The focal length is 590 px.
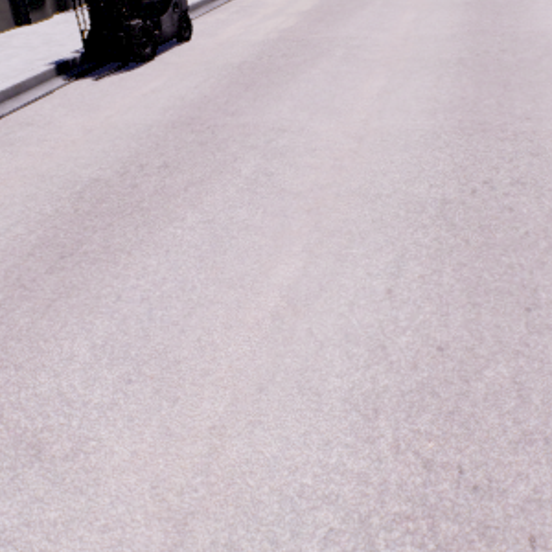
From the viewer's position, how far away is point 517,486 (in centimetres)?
304

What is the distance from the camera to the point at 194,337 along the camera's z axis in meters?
4.13

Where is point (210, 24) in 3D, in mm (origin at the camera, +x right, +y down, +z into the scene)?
(-1614, -6189, 13694)

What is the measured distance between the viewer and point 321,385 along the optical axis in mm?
3676

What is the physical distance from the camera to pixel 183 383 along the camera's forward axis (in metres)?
3.77

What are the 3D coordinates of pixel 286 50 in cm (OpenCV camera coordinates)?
(18, -434, 1080)

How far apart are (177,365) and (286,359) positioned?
27.9 inches

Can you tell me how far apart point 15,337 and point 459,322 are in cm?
312

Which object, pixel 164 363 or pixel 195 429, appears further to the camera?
pixel 164 363

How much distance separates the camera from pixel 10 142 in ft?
25.6

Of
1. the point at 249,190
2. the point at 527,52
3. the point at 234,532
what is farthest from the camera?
the point at 527,52

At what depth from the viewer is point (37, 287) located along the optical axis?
15.7 feet

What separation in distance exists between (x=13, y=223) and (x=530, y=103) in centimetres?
625

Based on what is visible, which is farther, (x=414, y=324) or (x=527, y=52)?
(x=527, y=52)

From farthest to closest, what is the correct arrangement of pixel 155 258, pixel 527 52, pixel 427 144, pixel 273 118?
pixel 527 52 > pixel 273 118 > pixel 427 144 > pixel 155 258

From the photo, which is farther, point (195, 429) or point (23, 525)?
point (195, 429)

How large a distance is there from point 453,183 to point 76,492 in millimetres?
4257

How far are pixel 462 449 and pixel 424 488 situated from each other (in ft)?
1.06

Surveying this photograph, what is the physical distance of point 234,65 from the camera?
33.5 feet

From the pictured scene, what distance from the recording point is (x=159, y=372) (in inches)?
152

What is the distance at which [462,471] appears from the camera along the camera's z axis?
3128 mm

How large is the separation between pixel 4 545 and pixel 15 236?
3294 mm

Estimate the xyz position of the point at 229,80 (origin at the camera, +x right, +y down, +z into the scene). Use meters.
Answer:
(-0.79, -3.30, 9.45)
